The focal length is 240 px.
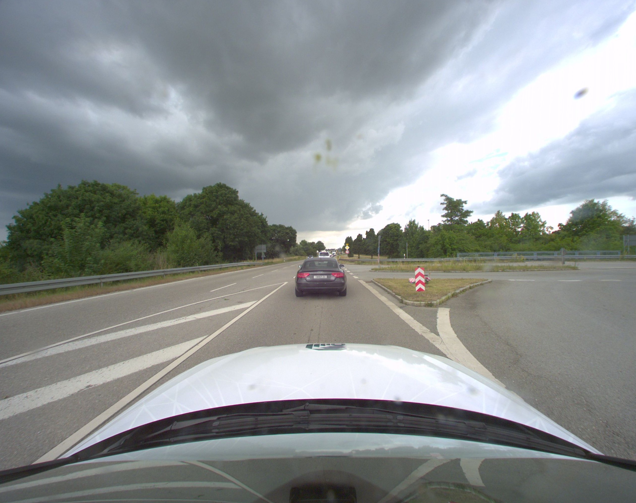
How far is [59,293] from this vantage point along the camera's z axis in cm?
930

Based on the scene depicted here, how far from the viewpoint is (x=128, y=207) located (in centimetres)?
2768

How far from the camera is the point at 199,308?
7.08 m

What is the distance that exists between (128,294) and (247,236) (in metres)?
25.1

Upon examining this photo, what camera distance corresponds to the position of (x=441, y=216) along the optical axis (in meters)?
36.9

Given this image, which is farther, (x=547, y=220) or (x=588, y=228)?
(x=547, y=220)

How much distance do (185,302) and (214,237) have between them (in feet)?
88.8

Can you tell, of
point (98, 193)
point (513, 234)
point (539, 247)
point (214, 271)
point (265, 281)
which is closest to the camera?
point (265, 281)

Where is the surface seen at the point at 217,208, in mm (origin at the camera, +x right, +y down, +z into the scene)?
(-13921, -5886, 33805)

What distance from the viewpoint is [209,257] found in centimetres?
2373

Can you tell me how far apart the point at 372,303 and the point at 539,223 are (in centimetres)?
5635

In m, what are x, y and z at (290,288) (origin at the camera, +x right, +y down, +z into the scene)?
(-1.23, 1.64, 10.90)

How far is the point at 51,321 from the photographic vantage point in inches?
233

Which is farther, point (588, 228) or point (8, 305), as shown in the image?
point (588, 228)

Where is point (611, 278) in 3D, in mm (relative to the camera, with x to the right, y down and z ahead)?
(17707, 1604, 14275)

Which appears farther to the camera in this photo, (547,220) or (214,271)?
(547,220)

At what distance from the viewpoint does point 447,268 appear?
63.6ft

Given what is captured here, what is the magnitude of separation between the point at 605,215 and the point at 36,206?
231 ft

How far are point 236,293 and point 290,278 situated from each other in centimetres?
632

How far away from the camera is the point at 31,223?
2239cm

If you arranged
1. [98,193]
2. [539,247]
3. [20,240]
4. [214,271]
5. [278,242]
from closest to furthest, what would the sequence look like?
[214,271]
[20,240]
[98,193]
[539,247]
[278,242]

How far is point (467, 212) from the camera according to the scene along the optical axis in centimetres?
3481

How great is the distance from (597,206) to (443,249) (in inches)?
1045
